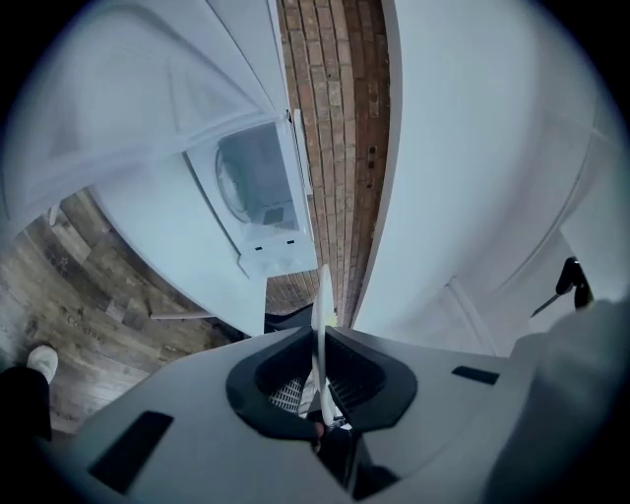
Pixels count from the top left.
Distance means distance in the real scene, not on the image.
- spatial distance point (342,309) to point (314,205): 1564 mm.
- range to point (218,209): 342 mm.
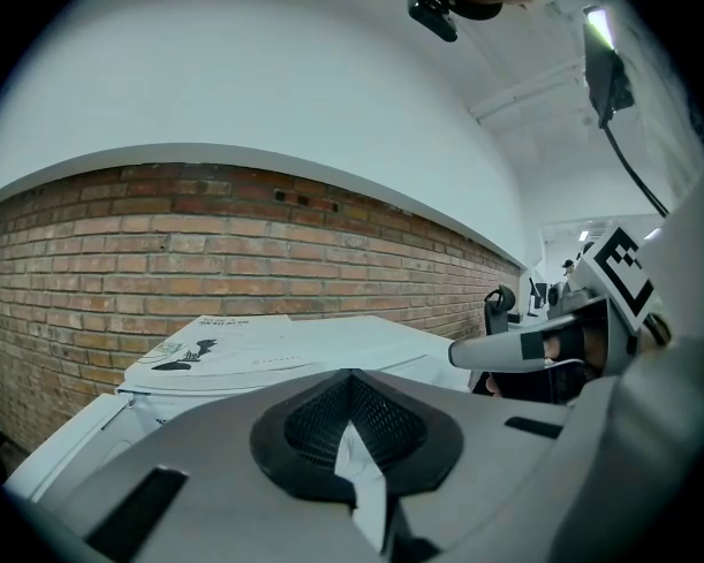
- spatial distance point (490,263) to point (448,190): 1021 mm.
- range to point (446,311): 947 mm.
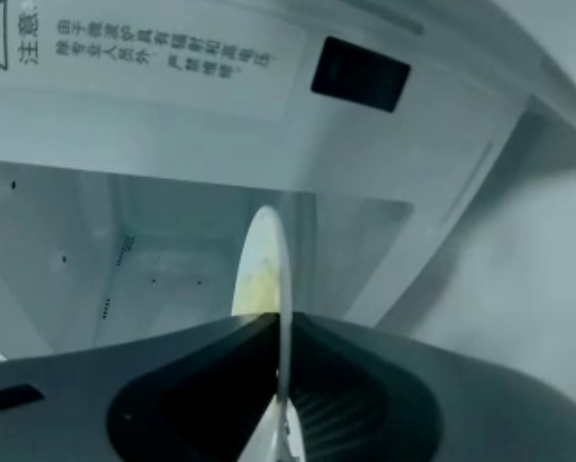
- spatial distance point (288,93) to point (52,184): 242 mm.
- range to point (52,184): 184 mm.
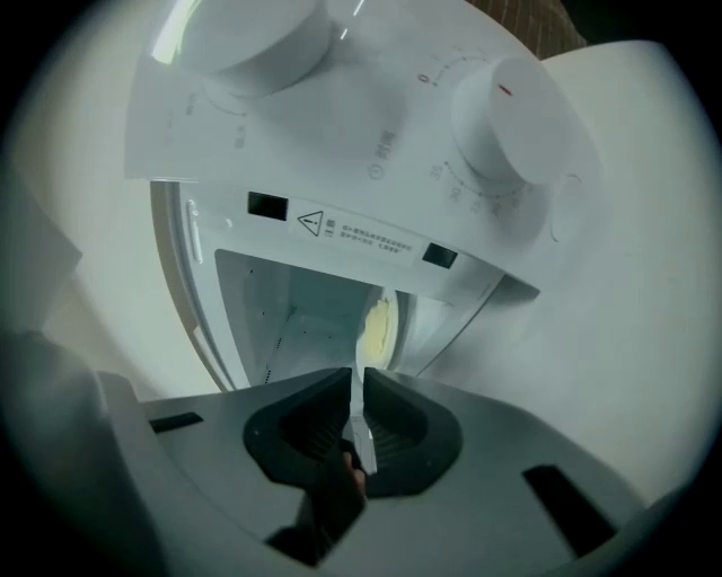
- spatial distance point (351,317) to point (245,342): 312 mm.
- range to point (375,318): 239 mm.
